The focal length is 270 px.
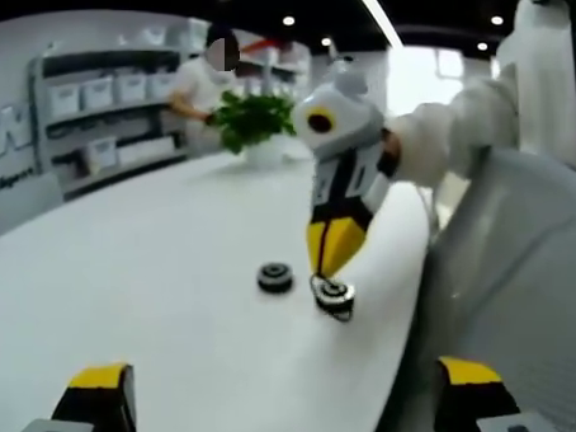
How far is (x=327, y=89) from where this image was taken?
0.731 ft

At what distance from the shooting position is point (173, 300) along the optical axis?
0.289 meters

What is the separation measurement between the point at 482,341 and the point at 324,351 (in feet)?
0.451

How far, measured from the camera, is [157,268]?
0.359 meters

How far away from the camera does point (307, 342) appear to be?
0.230 m

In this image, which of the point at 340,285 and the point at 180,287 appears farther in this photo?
the point at 180,287

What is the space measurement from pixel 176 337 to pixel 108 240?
34.9 centimetres

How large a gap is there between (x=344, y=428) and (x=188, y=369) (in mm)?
140

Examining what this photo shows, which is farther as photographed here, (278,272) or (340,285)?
(278,272)

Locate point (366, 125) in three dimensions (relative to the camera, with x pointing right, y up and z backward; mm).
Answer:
(69, 82, -225)

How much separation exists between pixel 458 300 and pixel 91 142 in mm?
2552

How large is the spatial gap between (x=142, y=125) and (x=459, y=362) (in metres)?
3.165

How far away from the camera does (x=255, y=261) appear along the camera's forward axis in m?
0.372

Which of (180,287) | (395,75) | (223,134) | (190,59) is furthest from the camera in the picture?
(395,75)

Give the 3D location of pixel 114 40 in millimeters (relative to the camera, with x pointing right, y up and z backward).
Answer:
(-1445, 1557, -1588)

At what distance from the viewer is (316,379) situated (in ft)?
0.620

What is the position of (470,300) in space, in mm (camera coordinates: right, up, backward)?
(168, -73, -198)

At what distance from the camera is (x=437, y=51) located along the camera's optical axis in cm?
380.5

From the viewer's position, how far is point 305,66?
4369mm

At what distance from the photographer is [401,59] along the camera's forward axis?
166.58 inches

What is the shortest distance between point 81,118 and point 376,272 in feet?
8.133

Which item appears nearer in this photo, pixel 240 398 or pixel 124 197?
pixel 240 398

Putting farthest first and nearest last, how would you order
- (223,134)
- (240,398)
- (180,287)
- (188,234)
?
(223,134) > (188,234) > (180,287) > (240,398)
